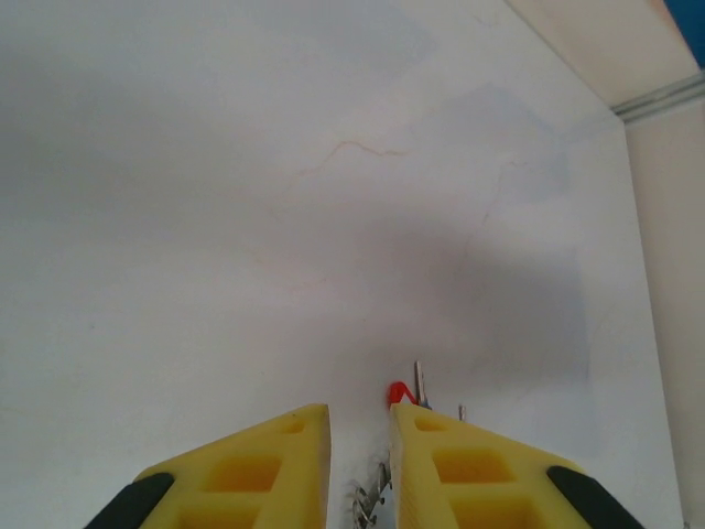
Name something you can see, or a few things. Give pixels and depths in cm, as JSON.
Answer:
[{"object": "light red key", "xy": [399, 392], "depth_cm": 30.5}]

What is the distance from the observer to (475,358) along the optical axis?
1.240ft

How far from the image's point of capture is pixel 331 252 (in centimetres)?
28.9

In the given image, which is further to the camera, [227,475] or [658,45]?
[658,45]

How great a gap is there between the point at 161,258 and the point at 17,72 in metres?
0.100

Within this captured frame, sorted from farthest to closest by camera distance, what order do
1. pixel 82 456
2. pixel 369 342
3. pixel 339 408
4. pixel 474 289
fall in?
pixel 474 289 > pixel 369 342 > pixel 339 408 > pixel 82 456

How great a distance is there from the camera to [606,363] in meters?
0.573

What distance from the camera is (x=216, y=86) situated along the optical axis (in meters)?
0.252

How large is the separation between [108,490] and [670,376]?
0.852 meters

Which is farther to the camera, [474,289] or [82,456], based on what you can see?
[474,289]

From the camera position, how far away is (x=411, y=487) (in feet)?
0.206

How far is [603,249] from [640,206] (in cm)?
25.7

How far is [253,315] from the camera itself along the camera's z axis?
24.4cm

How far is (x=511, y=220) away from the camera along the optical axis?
1.518 ft

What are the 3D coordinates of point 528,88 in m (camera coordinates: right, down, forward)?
(0.224, -0.225, 0.552)

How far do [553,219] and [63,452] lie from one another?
0.532m

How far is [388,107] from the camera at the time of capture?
13.98 inches

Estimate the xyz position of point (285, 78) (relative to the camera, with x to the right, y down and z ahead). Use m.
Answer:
(-0.045, -0.123, 0.288)
